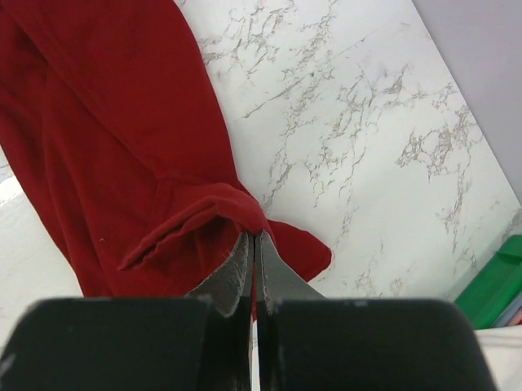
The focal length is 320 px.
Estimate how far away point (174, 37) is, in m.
0.31
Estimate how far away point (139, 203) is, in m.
0.30
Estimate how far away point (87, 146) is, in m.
0.29
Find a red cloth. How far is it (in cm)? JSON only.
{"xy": [115, 142], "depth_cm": 29.9}
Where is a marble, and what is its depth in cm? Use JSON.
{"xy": [360, 144], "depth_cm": 38.2}
